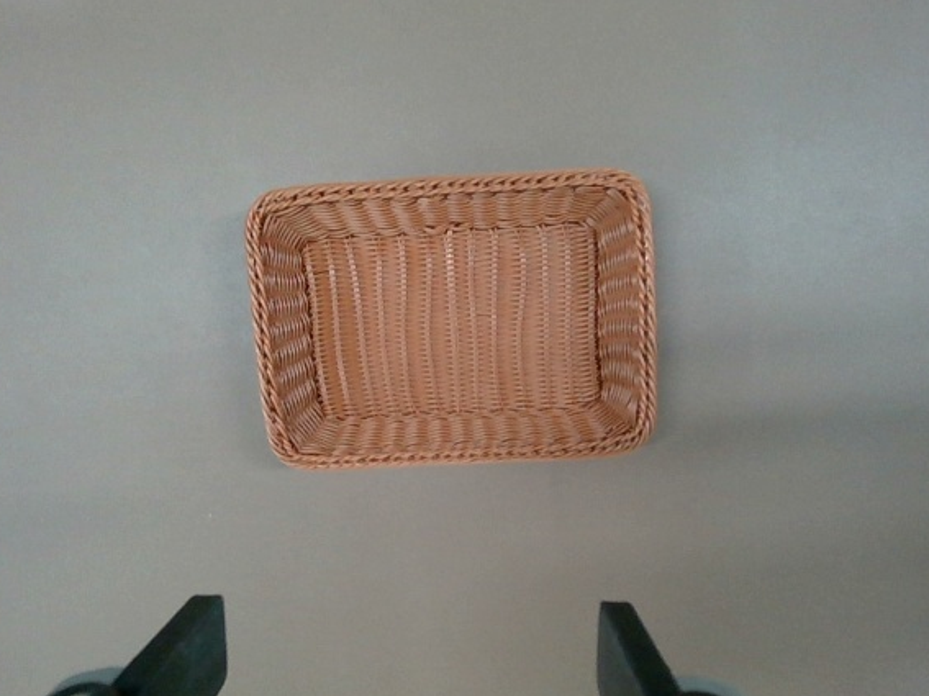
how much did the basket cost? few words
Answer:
Can't tell from the photo.
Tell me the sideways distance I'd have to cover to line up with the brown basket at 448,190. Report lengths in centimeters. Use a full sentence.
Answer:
The off-center distance of the brown basket at 448,190 from the gripper centerline is 0.6 cm right.
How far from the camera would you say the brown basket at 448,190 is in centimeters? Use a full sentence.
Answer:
The camera is separated from the brown basket at 448,190 by 53.4 cm.
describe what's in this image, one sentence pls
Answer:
An empty brown woven basket sits on a plain grey surface, with two dark gripper fingers visible at the bottom edge.
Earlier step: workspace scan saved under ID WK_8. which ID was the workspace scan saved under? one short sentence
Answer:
The workspace scan was saved under WK_8.
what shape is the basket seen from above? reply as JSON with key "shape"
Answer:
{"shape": "rectangle with rounded corners"}
